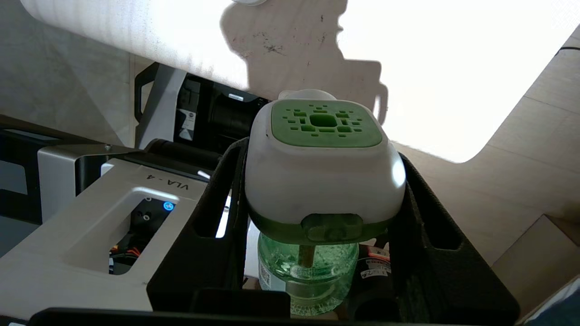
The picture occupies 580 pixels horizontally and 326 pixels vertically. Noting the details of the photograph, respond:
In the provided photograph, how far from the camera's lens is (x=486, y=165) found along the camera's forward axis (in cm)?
113.4

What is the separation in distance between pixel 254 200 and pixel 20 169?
1.549 feet

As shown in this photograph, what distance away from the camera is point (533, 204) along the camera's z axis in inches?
47.04

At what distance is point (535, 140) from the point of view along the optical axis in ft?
3.476

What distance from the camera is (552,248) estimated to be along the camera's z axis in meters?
1.088

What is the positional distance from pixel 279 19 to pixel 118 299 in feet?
1.018

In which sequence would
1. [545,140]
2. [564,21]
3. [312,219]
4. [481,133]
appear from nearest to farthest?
1. [312,219]
2. [564,21]
3. [481,133]
4. [545,140]

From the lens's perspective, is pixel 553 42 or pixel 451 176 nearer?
pixel 553 42

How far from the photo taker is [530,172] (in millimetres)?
1126

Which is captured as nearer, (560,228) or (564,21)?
(564,21)

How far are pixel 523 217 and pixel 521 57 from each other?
122.6 centimetres

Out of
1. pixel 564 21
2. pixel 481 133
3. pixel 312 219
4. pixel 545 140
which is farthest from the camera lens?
pixel 545 140

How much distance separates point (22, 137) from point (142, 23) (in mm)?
231

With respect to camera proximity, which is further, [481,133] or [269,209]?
[481,133]

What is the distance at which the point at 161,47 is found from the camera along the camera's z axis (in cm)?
34.9

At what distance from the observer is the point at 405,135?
1.227ft

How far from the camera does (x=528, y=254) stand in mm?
1180

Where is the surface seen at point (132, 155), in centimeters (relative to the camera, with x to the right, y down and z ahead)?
(-23.0, -1.3, 42.2)

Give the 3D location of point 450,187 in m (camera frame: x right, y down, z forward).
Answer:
(0.663, 0.097, 1.206)

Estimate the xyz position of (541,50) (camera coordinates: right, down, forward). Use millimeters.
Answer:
(268, -121, 308)

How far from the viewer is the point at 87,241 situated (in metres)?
0.291

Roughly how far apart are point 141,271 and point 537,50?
0.456 meters

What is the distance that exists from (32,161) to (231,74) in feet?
0.981
